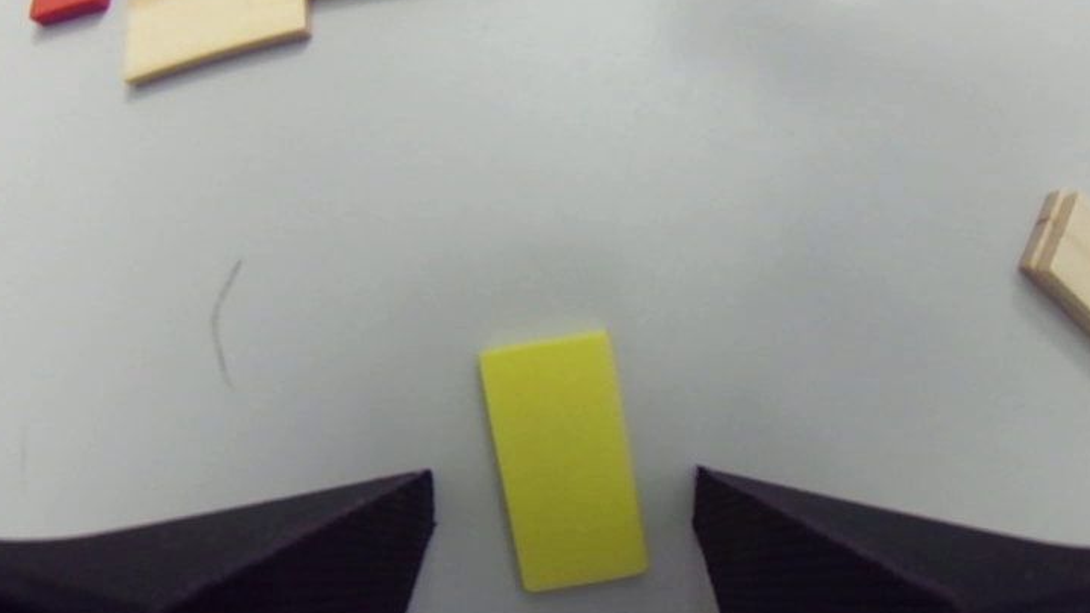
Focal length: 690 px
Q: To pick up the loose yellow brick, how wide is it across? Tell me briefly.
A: Looks like 2.1 cm.
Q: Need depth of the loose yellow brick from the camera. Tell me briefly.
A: I'd estimate 11.1 cm.
